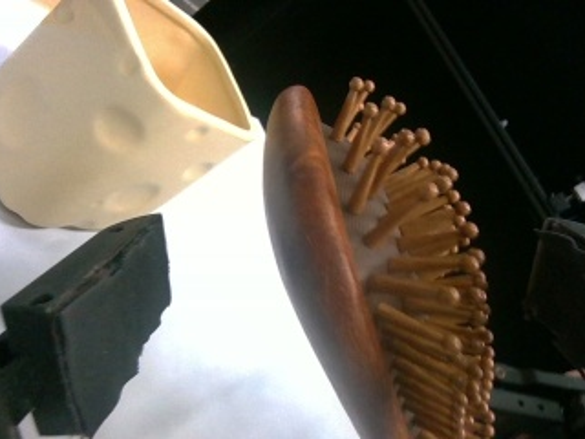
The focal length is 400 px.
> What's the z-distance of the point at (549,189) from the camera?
102 cm
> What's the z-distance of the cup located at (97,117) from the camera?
17 cm
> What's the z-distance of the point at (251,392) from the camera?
28 cm
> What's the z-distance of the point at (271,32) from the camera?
138 cm
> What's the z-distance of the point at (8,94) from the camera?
19 cm
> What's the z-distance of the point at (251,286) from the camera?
35 cm
